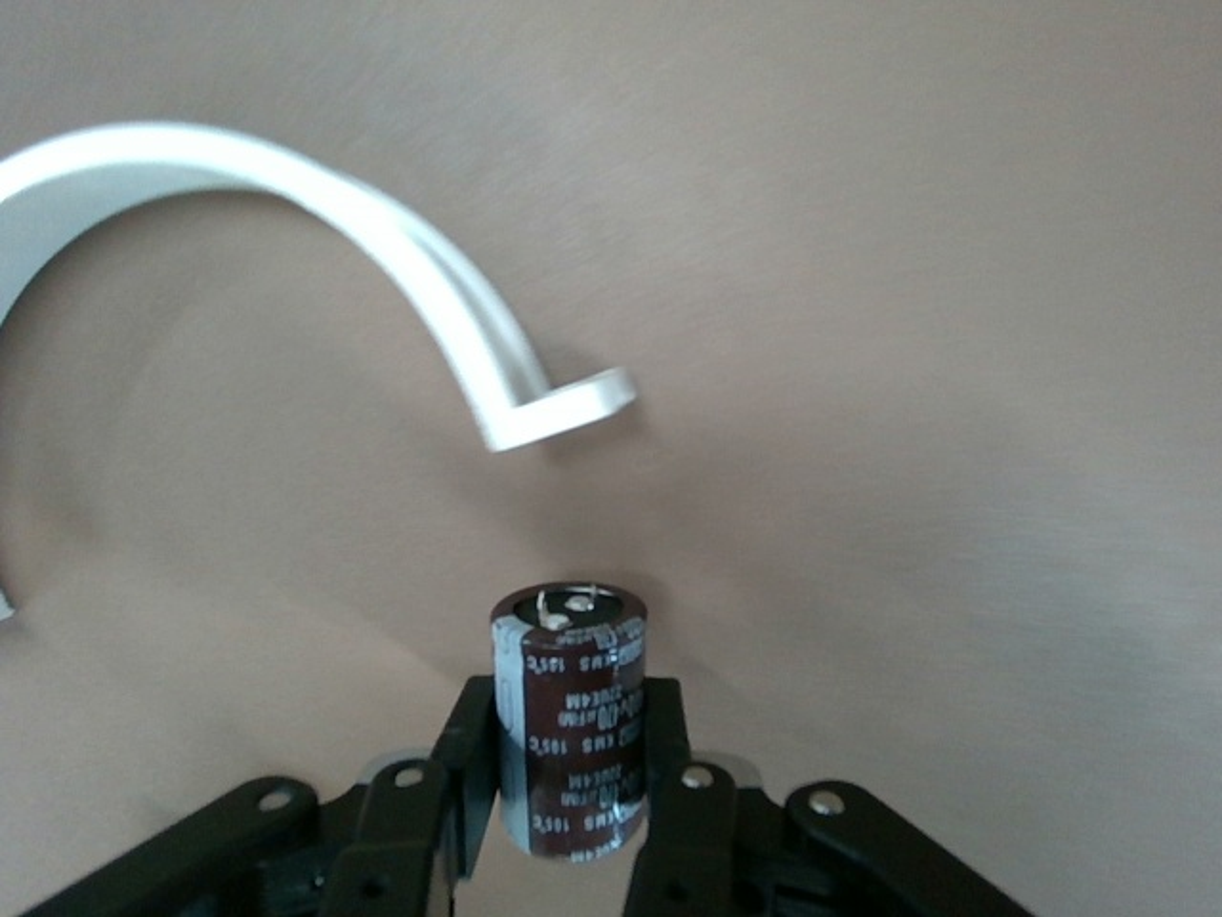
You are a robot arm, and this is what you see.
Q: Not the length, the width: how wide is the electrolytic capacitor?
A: 27 mm
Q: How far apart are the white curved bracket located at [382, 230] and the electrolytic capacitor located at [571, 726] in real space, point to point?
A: 102 mm
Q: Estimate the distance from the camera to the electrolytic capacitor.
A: 133 mm
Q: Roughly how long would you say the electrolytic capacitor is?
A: 53 mm
